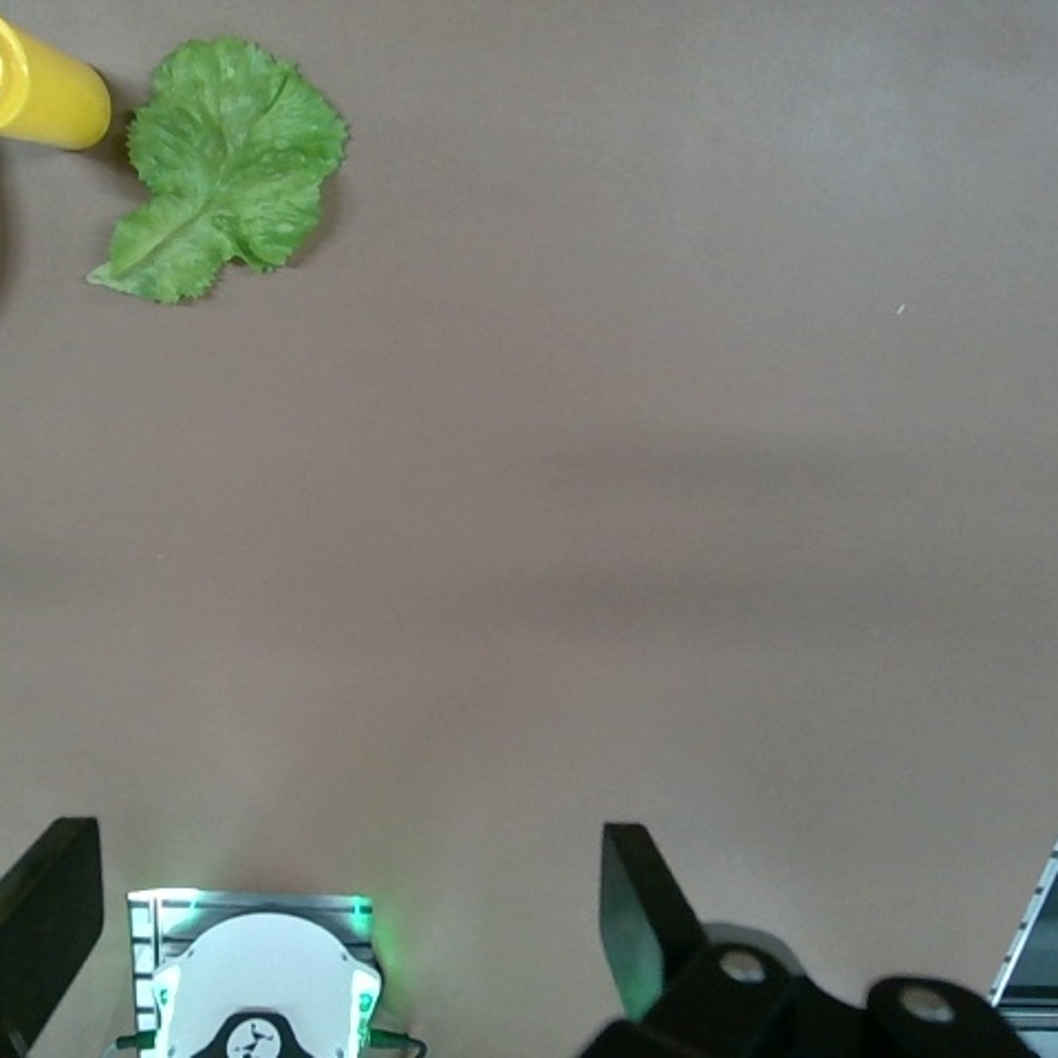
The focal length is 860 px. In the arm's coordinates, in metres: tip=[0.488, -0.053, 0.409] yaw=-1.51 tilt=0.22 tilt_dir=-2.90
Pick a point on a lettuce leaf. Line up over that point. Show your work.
Lettuce leaf: at (236, 142)
Spot straight below the gripper: (364, 418)
Error right in the image ≈ -0.067 m
Error up in the image ≈ 0.163 m
Image right, in the arm's axes = (cos(yaw), sin(yaw)) = (cos(-1.51), sin(-1.51)) = (0.061, -0.998)
Image up, in the arm's axes = (-sin(yaw), cos(yaw)) = (0.998, 0.061)
Move = error right × image right + error up × image up = -0.067 × (0.061, -0.998) + 0.163 × (0.998, 0.061) = (0.159, 0.077) m
Goal = tip + move = (0.488, -0.053) + (0.159, 0.077) = (0.647, 0.024) m
Distance to move = √(0.159² + 0.077²) = 0.177 m
Already lined up (within 0.02 m)? 0.177 ≥ 0.02, so no
